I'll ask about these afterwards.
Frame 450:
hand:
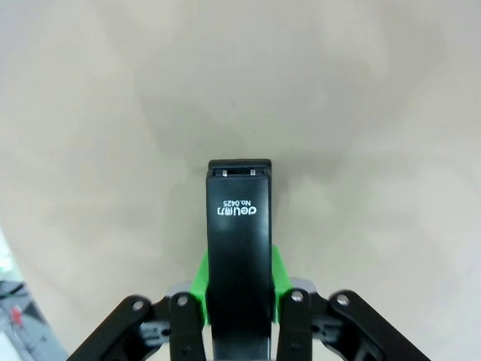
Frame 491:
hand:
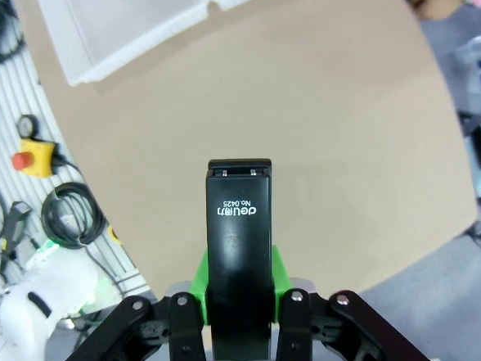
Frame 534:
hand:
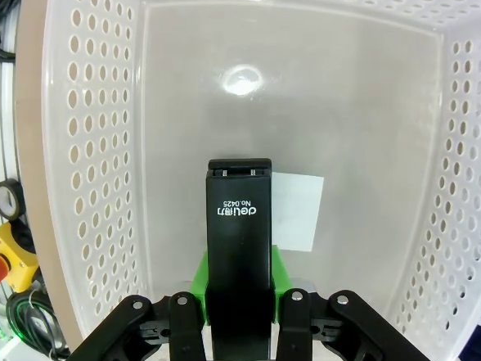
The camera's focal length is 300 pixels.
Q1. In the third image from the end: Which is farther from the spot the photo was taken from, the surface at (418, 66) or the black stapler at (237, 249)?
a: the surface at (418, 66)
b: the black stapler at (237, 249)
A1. a

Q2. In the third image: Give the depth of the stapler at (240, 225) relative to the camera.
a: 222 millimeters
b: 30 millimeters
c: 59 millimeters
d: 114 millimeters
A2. d

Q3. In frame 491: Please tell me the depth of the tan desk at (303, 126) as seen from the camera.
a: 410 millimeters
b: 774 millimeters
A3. a

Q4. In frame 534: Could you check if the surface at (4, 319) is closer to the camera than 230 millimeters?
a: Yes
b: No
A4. b

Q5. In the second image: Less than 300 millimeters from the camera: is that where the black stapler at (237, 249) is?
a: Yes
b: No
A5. a

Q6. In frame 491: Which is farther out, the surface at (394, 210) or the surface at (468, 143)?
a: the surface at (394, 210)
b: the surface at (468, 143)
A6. b

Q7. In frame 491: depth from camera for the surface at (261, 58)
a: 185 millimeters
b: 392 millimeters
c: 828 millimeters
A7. b

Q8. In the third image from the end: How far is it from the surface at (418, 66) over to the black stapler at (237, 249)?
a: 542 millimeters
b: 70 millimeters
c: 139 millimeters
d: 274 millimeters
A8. c

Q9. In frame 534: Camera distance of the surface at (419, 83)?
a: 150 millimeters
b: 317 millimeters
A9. a

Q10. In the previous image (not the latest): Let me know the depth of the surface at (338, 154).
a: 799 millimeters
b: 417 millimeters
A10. b

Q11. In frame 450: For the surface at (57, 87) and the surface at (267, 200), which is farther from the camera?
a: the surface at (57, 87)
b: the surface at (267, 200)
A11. a

